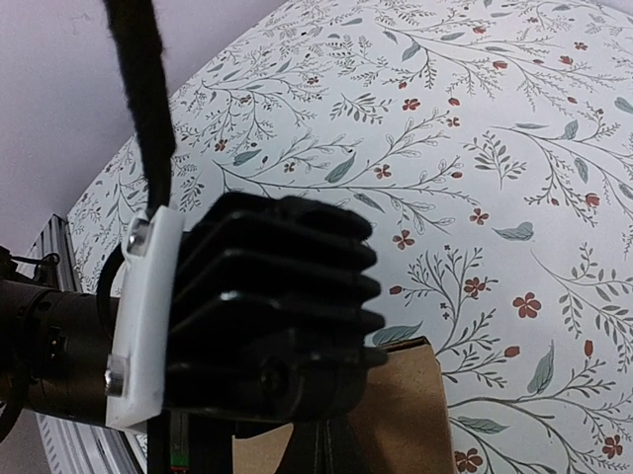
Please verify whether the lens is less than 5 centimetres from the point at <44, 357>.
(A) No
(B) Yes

A

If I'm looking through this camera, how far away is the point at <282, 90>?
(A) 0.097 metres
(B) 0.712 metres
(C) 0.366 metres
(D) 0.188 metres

C

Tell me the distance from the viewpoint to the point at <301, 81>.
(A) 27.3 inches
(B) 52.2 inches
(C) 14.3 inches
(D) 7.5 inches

C

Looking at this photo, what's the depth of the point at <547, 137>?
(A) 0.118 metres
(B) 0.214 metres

B

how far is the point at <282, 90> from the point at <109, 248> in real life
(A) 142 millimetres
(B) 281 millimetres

B

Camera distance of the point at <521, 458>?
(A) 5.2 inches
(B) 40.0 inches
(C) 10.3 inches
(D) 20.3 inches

A

